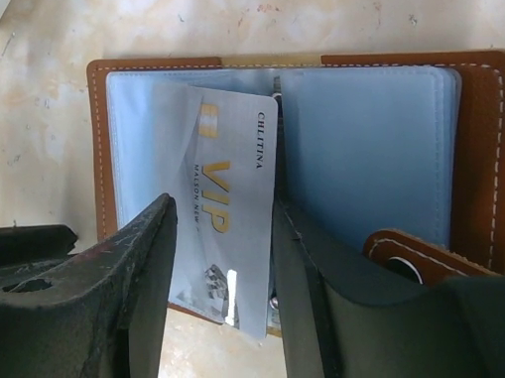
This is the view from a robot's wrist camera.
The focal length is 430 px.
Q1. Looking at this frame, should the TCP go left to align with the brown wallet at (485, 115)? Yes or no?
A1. no

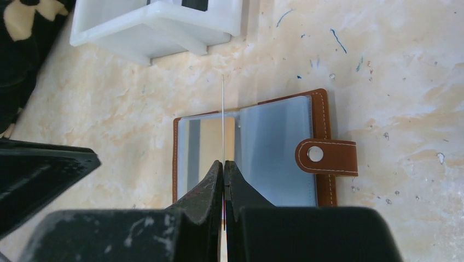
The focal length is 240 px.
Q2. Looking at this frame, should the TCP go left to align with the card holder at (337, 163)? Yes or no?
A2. no

